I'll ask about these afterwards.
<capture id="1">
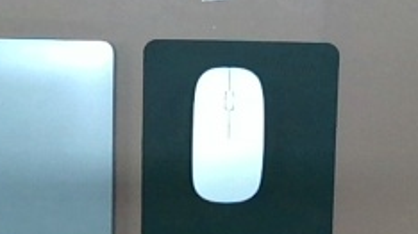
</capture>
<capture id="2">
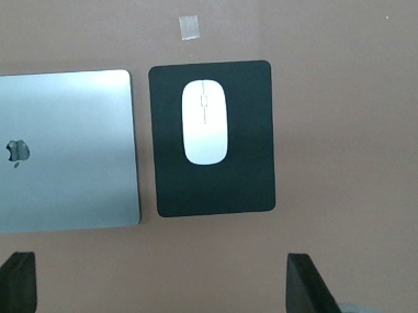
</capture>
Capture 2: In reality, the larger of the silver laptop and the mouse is the silver laptop.
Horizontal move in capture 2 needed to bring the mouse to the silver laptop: left.
